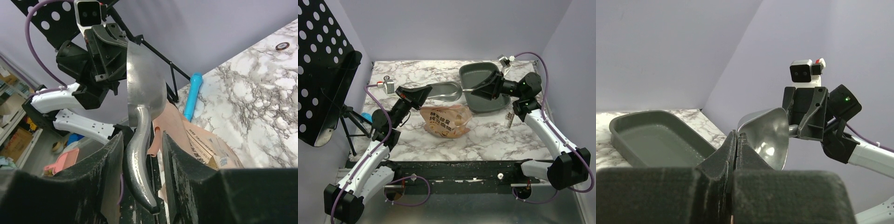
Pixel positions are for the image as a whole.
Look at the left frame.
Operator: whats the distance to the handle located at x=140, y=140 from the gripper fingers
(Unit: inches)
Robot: 0.5 in
